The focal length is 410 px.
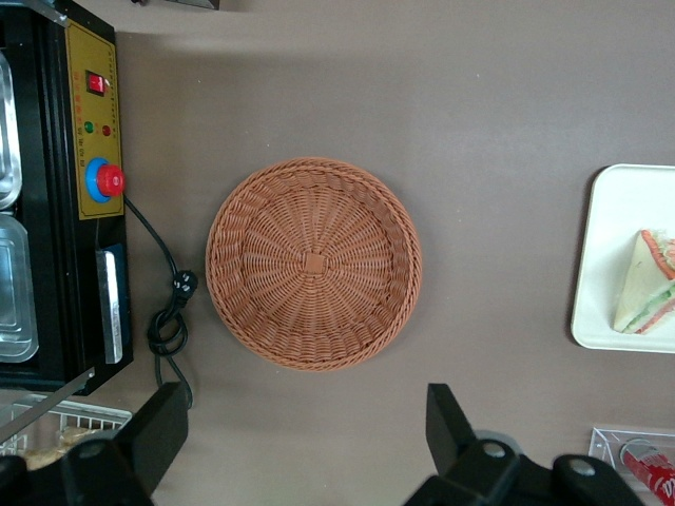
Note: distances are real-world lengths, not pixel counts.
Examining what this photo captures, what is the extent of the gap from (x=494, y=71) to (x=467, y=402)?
481 millimetres

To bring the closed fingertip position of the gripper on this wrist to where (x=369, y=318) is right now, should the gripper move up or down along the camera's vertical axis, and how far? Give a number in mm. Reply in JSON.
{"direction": "down", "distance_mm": 35}

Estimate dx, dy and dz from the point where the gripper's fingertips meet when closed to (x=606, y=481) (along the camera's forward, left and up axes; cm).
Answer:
(-7.2, -7.2, 0.2)

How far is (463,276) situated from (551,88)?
0.919ft

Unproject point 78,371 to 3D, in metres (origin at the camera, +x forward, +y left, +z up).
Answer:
(0.507, 0.327, -0.141)

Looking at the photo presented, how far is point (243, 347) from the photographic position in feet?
2.074

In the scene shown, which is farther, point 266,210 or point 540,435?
point 540,435

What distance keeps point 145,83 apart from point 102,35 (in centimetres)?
7.0

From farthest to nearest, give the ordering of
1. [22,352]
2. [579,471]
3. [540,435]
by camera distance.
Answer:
1. [540,435]
2. [22,352]
3. [579,471]

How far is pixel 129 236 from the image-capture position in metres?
0.609

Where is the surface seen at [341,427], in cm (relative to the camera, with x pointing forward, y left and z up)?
(64.9, -0.1, -26.9)

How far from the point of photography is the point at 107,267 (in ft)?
1.676

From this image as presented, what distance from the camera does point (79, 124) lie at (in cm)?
48.4

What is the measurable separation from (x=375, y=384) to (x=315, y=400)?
9.8cm

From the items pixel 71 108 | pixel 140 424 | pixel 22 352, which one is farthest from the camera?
pixel 22 352

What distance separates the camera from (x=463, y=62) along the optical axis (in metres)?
0.545

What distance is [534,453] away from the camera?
2.098 feet

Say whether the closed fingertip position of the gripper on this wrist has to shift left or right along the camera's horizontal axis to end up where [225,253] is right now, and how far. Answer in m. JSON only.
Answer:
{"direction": "left", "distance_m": 0.148}

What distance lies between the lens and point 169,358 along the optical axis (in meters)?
0.630

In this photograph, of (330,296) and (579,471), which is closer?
(579,471)

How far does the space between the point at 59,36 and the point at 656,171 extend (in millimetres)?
761

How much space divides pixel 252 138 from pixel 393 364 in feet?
1.288

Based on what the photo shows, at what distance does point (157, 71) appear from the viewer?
56.6 centimetres

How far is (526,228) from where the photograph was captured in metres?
0.579

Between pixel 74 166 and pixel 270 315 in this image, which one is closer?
pixel 74 166

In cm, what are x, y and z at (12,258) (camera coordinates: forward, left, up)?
(51.7, 41.7, 0.0)

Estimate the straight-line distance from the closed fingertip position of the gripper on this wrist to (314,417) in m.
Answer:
0.526
